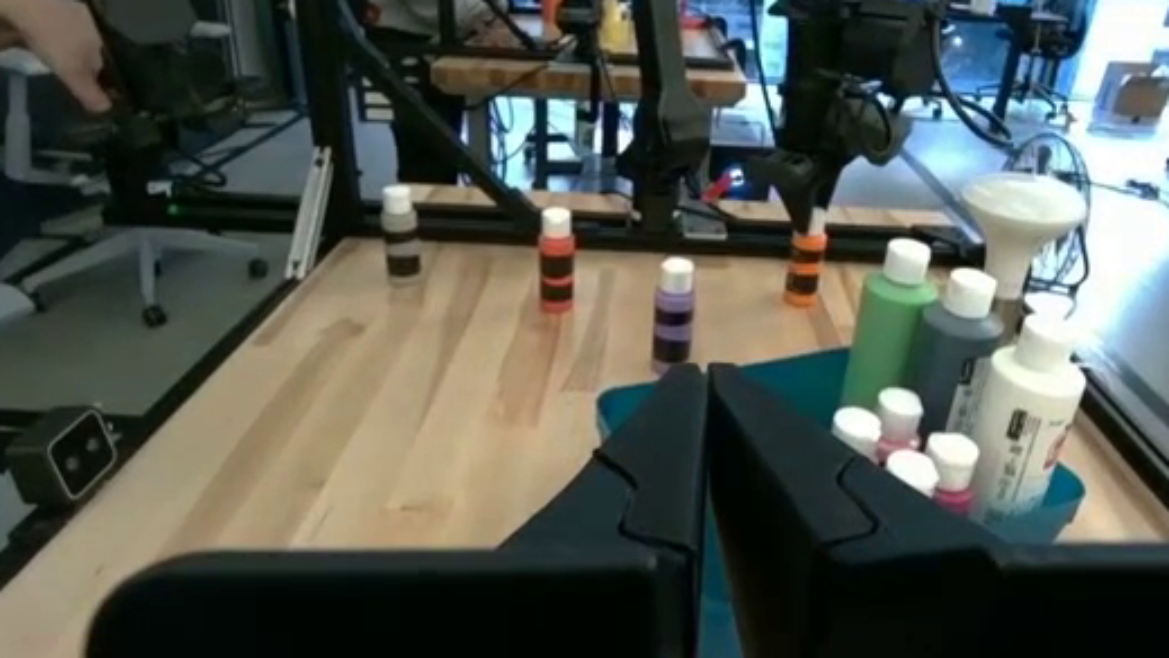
If the frame were rotated by two half-turns, where would the tall white bottle located at (1037, 384) sit relative to the small white bottle located at (857, 420), left or right?
[a] right
[b] left
Answer: a
If the tall white bottle located at (1037, 384) and the small white bottle located at (857, 420) got mixed up and traded places, where would the small white bottle located at (857, 420) sit relative to the tall white bottle located at (1037, 384) afterward, right or left?
[a] right
[b] left
Answer: a
If the gripper ignored the item closer to the image's bottom edge, which of the big green bottle located at (895, 296) or the small white bottle located at (857, 420) would it pick?
[a] the big green bottle
[b] the small white bottle
Answer: a
